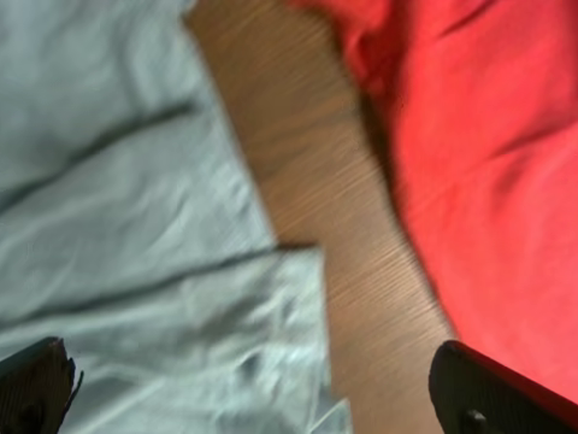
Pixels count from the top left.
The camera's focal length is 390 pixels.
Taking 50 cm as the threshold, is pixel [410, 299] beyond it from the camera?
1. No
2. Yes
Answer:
1.
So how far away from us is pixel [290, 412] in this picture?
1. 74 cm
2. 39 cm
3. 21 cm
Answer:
3.
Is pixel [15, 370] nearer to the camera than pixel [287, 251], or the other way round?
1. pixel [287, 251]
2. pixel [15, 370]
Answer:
2.
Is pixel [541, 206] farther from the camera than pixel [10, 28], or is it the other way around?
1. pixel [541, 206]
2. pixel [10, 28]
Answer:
1.
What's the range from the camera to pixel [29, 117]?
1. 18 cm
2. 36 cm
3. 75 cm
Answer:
1.
